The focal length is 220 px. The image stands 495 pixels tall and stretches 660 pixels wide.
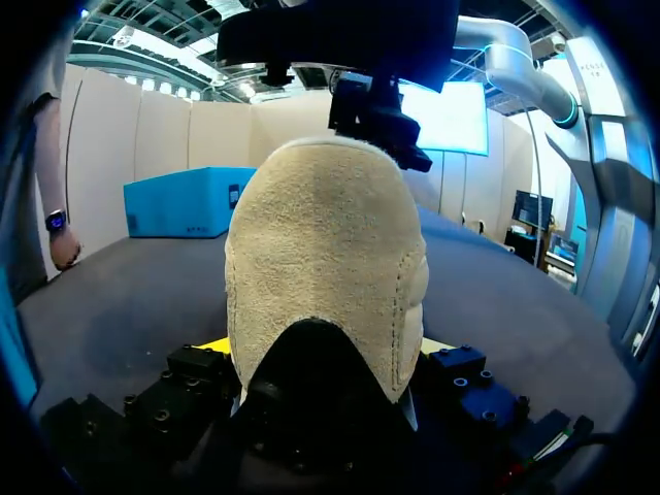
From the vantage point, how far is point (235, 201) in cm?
47.1

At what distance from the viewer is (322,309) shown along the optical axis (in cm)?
6.8

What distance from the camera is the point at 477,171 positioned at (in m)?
1.793

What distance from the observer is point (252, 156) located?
251.6 cm

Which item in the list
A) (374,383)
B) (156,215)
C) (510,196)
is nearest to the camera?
(374,383)

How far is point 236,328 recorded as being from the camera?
2.88 inches

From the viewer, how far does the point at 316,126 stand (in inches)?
85.80

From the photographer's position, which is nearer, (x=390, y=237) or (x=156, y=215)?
(x=390, y=237)

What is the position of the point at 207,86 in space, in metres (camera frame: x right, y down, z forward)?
(-2.994, -4.142, 3.594)

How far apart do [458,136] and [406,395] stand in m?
1.916

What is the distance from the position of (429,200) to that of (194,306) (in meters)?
2.300

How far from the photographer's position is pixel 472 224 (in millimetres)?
1753

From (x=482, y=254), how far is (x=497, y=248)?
0.098 m

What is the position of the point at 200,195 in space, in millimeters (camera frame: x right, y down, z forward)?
(-245, -110, 357)

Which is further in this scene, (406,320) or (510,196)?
(510,196)

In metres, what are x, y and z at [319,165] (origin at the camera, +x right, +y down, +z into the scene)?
(-0.003, -0.028, 0.066)

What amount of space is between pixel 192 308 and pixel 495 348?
27.4 centimetres

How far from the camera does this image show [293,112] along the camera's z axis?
219.1 centimetres

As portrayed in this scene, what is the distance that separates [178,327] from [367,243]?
17.3 cm

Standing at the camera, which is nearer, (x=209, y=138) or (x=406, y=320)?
(x=406, y=320)

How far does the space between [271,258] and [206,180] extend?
1.229 feet

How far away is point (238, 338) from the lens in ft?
0.237

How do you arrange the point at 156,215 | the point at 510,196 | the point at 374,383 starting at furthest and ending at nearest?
the point at 510,196
the point at 156,215
the point at 374,383
